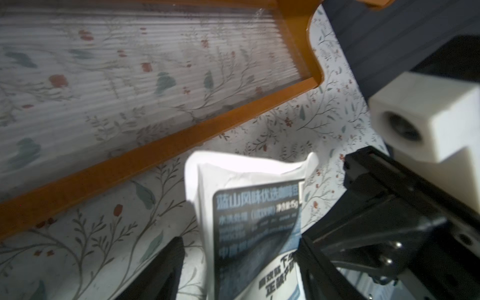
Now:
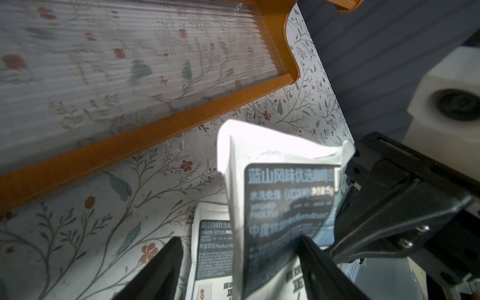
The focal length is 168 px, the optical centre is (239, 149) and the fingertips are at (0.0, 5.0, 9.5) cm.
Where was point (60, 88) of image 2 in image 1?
[95, 103]
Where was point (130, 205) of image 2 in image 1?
[153, 213]
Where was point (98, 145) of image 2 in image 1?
[126, 156]
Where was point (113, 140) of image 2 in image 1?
[139, 151]
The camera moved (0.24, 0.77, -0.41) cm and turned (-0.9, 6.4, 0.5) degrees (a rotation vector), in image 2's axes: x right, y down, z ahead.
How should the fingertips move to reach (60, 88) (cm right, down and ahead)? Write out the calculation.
Same point in image 1: (95, 103)
Lens distortion: small
Without the rotation = (95, 103) rotated by (0.9, -6.4, -0.5) degrees = (58, 96)
Shift in y = 96 - 88 = 8 px, too small to triangulate
Depth by eye ≈ 14.8 cm
Right of the camera ≈ -15.8 cm
Down from the camera ≈ -5.1 cm
Offset = (right, down, depth) - fingertips = (-15.8, -5.1, 14.8) - (0.0, 5.0, 9.5) = (-15.8, -10.1, 5.3) cm
Between the fingers? no
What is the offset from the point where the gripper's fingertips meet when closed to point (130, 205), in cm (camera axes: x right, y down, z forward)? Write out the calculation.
Same point in image 1: (153, 213)
Lens distortion: small
Without the rotation = (153, 213) rotated by (0.9, -6.4, -0.5) degrees = (129, 215)
Shift in y = 215 - 205 = 10 px
Pixels from centre = 215 - 149 = 66 px
Depth = (focal length × move down - pixels from centre × move ahead) / shift = (168 × 0.77 - 66 × (-0.41)) / 10 = (129.36 - (-27.06)) / 10 = 156.42 / 10 = 15.6 cm
Right of the camera ≈ -10.1 cm
Down from the camera ≈ 4.8 cm
Offset = (right, down, depth) - fingertips = (-10.1, 4.8, 15.6) - (0.0, 5.0, 9.5) = (-10.1, -0.2, 6.1) cm
Between the fingers? no
